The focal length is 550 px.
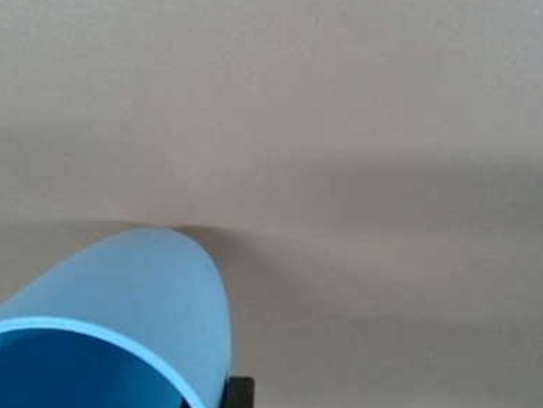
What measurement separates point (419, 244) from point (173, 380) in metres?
0.150

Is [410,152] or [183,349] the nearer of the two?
[183,349]

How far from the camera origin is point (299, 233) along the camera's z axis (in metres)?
0.243

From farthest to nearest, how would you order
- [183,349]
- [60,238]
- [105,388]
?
1. [60,238]
2. [105,388]
3. [183,349]

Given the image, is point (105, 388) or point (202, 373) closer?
point (202, 373)

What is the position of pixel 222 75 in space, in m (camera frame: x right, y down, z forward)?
(-0.020, -0.052, 0.225)

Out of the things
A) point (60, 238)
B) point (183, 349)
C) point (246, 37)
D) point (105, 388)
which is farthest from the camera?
point (60, 238)

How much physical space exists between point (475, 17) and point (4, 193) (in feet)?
0.696

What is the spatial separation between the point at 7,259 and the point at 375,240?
0.168 metres

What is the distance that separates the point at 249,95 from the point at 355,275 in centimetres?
9.3

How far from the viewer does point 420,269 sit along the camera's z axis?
247 mm

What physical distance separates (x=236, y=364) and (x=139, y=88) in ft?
0.445

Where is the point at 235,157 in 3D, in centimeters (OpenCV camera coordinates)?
(-1.6, -2.0, 23.5)

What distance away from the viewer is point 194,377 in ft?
0.427

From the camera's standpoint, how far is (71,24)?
0.724 ft

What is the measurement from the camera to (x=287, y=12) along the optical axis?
0.716 feet

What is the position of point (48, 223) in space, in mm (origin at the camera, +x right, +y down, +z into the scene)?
(-101, 9, 244)

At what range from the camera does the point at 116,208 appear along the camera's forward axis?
0.793 ft

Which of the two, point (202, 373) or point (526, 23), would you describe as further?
point (526, 23)

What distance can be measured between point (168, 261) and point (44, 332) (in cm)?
5.7

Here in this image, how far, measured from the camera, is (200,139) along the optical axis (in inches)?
9.16

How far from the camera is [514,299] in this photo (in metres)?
0.250

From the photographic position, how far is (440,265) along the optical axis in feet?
0.808
